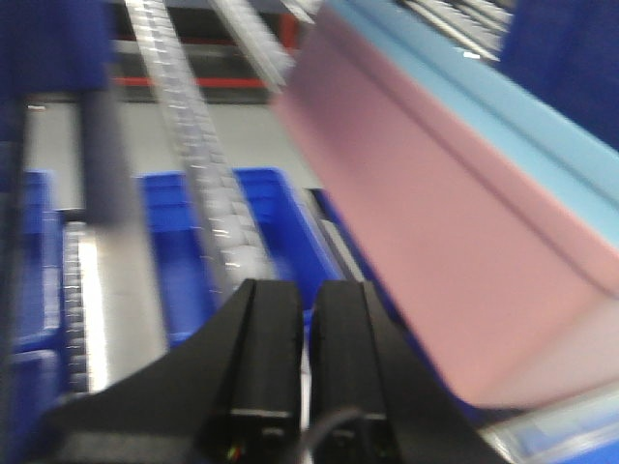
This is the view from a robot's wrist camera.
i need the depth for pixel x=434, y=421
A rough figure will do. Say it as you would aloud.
Sixty-six millimetres.
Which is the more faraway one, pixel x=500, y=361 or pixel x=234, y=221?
Pixel x=234, y=221.
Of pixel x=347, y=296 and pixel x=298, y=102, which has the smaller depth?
Pixel x=347, y=296.
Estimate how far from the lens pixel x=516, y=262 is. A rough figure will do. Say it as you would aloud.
Two hundred twenty-two millimetres.
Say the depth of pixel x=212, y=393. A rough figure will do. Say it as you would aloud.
Sixty-six millimetres.
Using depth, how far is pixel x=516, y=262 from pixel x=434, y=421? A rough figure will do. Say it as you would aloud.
One hundred seventy-seven millimetres.
